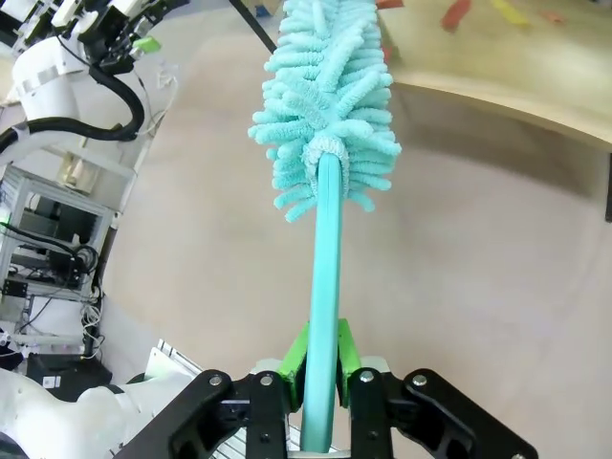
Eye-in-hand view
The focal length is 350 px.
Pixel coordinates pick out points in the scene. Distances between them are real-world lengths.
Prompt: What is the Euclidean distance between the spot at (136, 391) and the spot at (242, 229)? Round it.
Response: In the real scene, the spot at (136, 391) and the spot at (242, 229) are separated by 0.36 m, point to point.

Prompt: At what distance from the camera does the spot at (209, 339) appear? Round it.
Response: As far as I can tell, the spot at (209, 339) is 0.50 m from the camera.

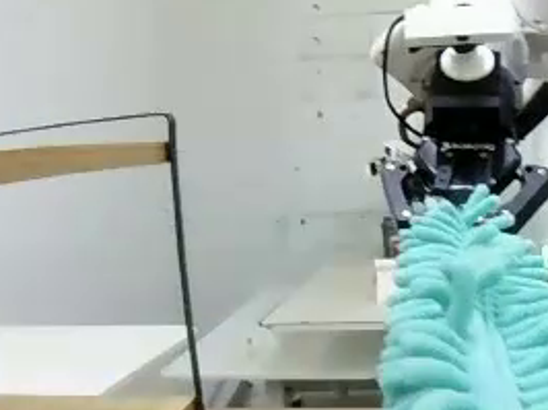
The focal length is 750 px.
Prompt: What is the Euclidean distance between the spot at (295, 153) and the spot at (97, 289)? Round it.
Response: In the real scene, the spot at (295, 153) and the spot at (97, 289) are separated by 1.13 m, point to point.

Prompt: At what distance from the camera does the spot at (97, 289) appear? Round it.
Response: As far as I can tell, the spot at (97, 289) is 2.86 m from the camera.

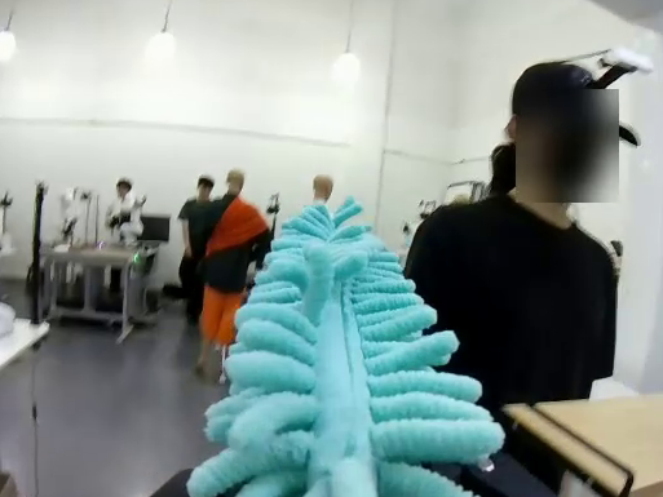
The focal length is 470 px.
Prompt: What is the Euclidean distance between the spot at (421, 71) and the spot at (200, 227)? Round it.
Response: In the real scene, the spot at (421, 71) and the spot at (200, 227) are separated by 3.93 m, point to point.

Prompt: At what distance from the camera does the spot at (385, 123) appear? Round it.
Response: As far as I can tell, the spot at (385, 123) is 5.80 m from the camera.

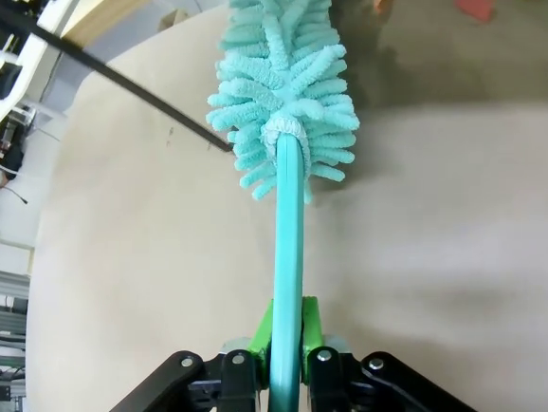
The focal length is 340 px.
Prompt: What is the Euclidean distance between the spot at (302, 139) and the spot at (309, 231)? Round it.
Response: In the real scene, the spot at (302, 139) and the spot at (309, 231) are separated by 0.10 m, point to point.

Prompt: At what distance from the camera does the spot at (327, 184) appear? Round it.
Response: As far as I can tell, the spot at (327, 184) is 0.23 m from the camera.

